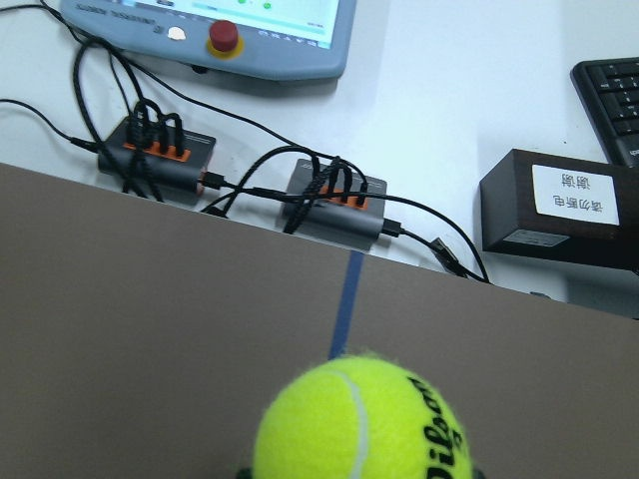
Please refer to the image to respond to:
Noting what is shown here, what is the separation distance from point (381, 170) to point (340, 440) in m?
0.384

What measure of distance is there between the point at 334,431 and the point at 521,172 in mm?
368

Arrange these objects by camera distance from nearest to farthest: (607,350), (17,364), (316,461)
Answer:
1. (316,461)
2. (17,364)
3. (607,350)

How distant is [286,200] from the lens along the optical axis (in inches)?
16.60

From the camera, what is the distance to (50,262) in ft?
1.022

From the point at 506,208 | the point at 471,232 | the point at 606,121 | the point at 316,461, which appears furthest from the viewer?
the point at 606,121

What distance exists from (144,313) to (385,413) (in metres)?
0.226

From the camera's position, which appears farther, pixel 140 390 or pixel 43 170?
pixel 43 170

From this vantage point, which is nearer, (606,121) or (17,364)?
(17,364)

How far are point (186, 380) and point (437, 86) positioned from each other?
0.417 meters

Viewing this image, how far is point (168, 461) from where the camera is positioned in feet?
0.930

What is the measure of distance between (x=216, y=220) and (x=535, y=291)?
322 millimetres

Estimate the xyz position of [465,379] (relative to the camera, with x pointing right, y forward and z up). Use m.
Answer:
(0.102, 0.321, -0.099)

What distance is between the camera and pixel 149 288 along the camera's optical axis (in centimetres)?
31.4

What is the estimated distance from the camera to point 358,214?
0.427 m

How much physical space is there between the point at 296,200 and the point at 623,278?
0.350 metres

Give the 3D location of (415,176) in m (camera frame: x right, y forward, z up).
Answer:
(0.101, 0.484, 0.065)

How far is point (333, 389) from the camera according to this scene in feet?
0.442

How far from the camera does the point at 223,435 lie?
0.292 meters

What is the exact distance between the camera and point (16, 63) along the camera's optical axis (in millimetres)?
472

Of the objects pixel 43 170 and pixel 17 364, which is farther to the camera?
pixel 43 170

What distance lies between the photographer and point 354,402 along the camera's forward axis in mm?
130

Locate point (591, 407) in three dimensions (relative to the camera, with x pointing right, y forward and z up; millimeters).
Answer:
(192, 325, -120)
